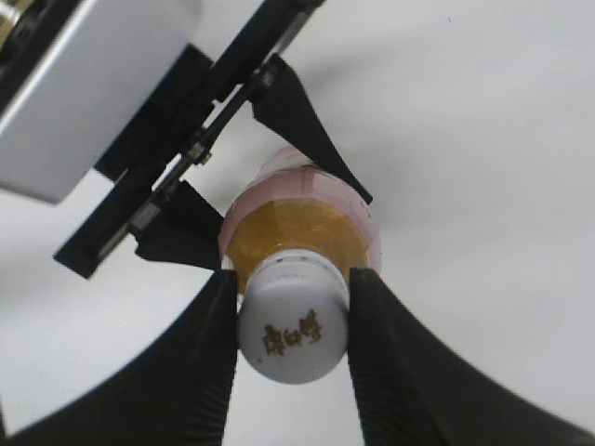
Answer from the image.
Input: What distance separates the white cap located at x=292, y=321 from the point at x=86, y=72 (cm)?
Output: 7.4cm
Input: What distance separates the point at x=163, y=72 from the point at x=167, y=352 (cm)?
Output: 6.5cm
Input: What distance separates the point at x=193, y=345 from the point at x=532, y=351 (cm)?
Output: 33.5cm
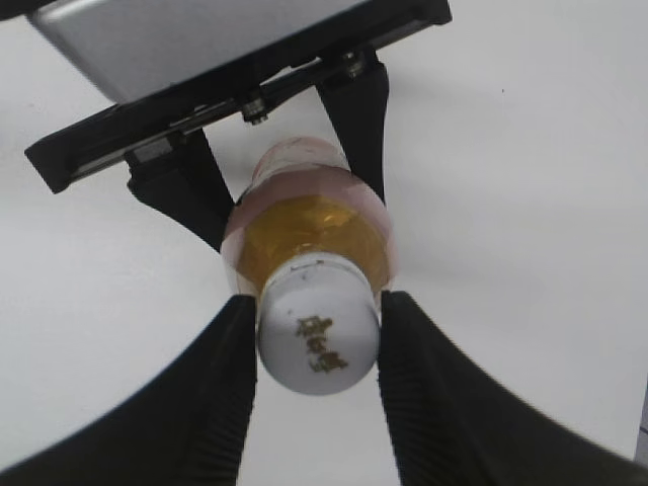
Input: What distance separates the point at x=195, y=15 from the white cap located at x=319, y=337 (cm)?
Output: 7.2cm
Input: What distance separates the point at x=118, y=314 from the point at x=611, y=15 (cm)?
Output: 39.6cm
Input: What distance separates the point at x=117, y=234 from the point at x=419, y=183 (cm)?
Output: 19.8cm
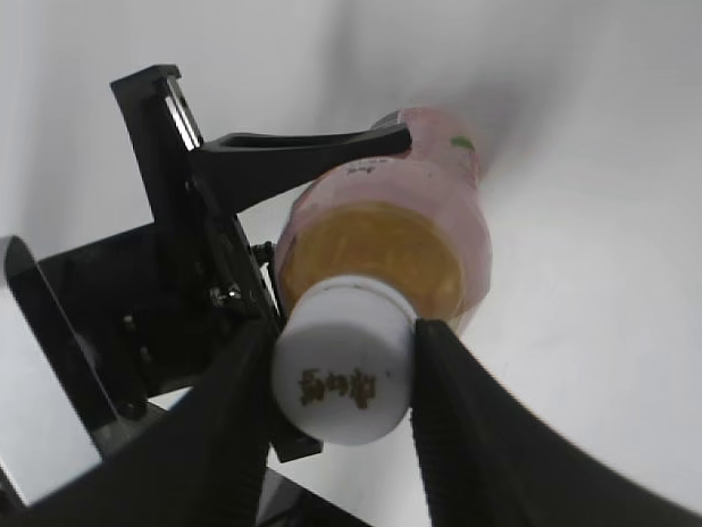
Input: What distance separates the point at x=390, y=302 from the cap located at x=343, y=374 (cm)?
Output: 1.8cm
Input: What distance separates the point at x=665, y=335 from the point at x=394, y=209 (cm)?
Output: 20.9cm
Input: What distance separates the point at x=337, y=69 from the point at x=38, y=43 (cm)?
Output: 23.4cm
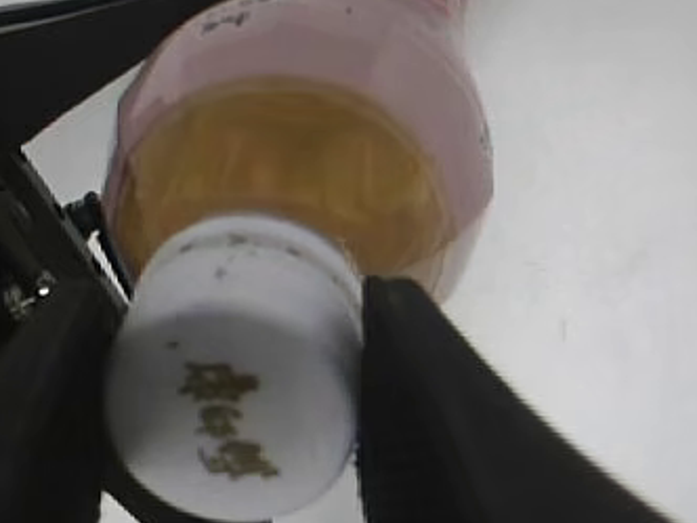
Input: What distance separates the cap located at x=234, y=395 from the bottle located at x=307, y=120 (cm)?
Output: 4.4cm
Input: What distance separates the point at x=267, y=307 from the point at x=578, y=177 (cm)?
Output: 21.7cm
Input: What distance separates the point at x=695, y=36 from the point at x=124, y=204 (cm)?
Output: 19.7cm
